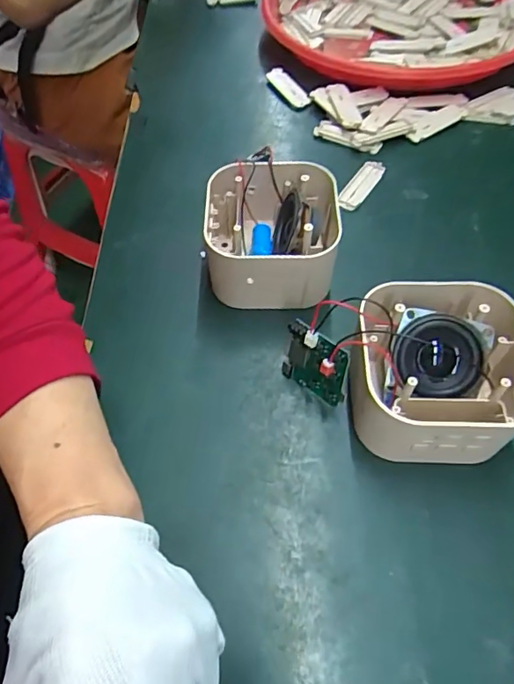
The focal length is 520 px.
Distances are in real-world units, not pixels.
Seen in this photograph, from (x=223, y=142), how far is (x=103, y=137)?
507 mm

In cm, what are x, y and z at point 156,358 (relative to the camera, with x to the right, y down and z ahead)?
(-6.8, 1.0, 34.3)

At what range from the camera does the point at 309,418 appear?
1.062ft

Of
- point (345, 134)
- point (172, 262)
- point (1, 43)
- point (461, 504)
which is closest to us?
point (461, 504)

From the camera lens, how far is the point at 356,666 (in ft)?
0.849

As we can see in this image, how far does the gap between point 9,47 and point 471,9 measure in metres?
0.669

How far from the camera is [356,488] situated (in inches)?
11.84

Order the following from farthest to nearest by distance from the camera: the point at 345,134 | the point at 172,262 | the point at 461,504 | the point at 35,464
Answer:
the point at 345,134, the point at 172,262, the point at 461,504, the point at 35,464

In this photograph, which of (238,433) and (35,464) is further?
(238,433)

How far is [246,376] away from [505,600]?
179 mm

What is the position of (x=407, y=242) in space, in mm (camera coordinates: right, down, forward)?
(114, -78, 401)

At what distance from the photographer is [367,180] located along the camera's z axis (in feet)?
1.392

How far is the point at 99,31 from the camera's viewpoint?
73.5 cm

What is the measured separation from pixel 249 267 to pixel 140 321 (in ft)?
0.296

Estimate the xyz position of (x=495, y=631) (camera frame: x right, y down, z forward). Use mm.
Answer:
(114, 138, 267)

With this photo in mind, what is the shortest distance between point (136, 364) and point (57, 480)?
10.6 centimetres

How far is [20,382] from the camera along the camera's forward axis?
0.907 ft

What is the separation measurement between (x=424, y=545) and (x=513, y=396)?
0.093m

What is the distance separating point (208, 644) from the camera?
8.67 inches

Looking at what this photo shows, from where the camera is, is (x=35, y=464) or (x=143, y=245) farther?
(x=143, y=245)

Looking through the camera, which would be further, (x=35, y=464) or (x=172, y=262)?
(x=172, y=262)

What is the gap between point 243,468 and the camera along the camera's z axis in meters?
0.309

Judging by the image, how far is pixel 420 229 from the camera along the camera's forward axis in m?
0.407
